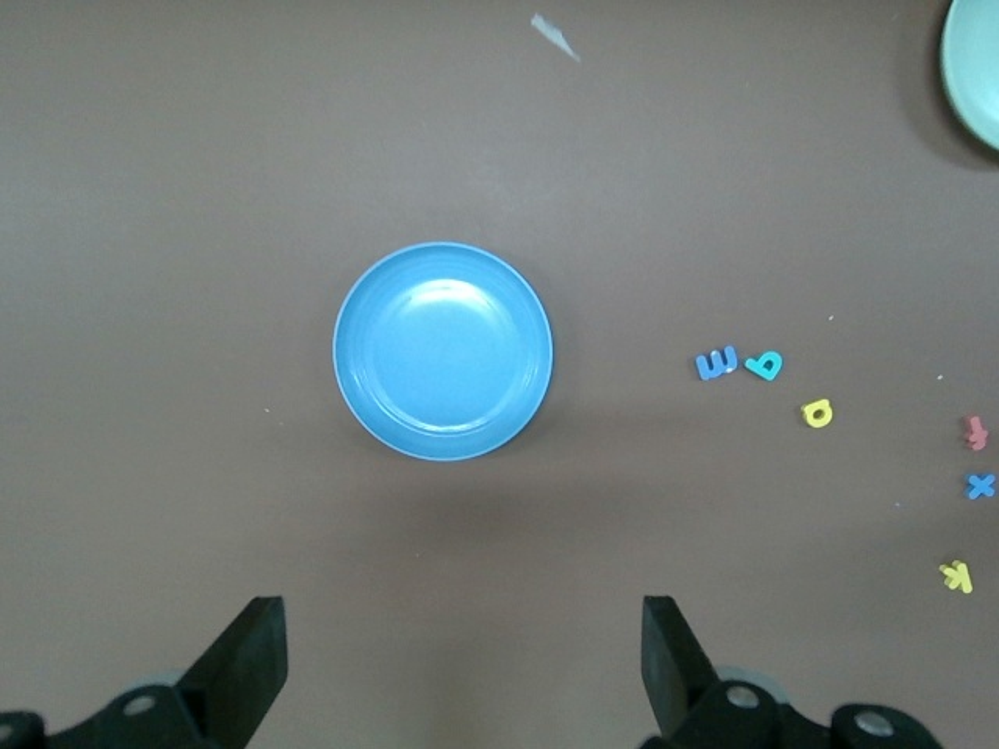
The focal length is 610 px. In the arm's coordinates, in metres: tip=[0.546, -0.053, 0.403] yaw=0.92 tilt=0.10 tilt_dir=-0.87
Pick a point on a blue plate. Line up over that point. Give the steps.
Blue plate: at (442, 336)
Where the gripper would land: (502, 369)
Offset right in the image ~ -0.054 m
Offset up in the image ~ 0.032 m
Image right, in the arm's axes = (cos(yaw), sin(yaw)) = (cos(0.92), sin(0.92)) = (0.606, 0.796)
Image up, in the arm's axes = (-sin(yaw), cos(yaw)) = (-0.796, 0.606)
Move = offset right * image right + offset up * image up = -0.054 * (0.606, 0.796) + 0.032 * (-0.796, 0.606) = (-0.058, -0.024) m
Goal = tip + move = (0.546, -0.053) + (-0.058, -0.024) = (0.488, -0.077) m
Length of the move = sqrt((-0.058)**2 + (-0.024)**2) = 0.063 m
Lined up before moving (within 0.02 m)? 0.063 >= 0.02, so no
